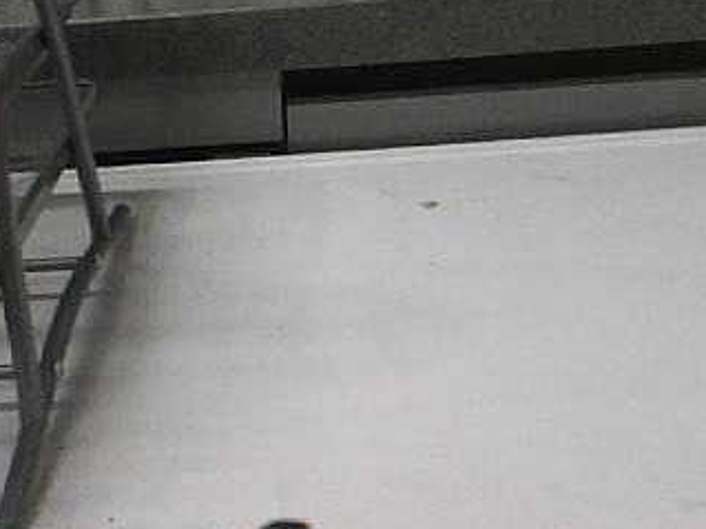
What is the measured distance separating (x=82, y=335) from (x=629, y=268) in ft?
0.870

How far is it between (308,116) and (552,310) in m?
0.241

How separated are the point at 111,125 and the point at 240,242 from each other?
15.1 centimetres

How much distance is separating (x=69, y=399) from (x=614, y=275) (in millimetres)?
264

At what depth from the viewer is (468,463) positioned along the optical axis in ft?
1.356

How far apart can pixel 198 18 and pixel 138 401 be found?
0.283 m

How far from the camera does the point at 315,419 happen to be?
1.446ft

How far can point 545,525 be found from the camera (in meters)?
0.382

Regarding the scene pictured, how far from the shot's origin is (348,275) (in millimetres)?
549

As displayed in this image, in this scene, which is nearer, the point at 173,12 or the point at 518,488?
the point at 518,488

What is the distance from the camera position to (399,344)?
19.31 inches

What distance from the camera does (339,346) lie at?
19.30 inches

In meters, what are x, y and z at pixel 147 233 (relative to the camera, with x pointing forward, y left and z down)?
(0.600, 0.114, -0.017)

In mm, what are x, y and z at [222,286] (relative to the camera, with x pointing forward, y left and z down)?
(544, 66, 11)

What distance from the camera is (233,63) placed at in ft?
2.182

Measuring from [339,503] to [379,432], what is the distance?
0.045m

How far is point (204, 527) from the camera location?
1.259 ft

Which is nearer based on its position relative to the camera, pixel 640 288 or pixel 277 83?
pixel 640 288

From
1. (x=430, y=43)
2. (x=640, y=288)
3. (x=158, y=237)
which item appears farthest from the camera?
(x=430, y=43)

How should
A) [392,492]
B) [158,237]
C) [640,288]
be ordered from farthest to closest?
[158,237] → [640,288] → [392,492]

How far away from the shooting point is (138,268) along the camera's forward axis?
564 millimetres

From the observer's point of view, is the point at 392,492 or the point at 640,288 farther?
the point at 640,288

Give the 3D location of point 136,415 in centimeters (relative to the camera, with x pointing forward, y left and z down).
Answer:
(44.7, 9.0, 6.3)
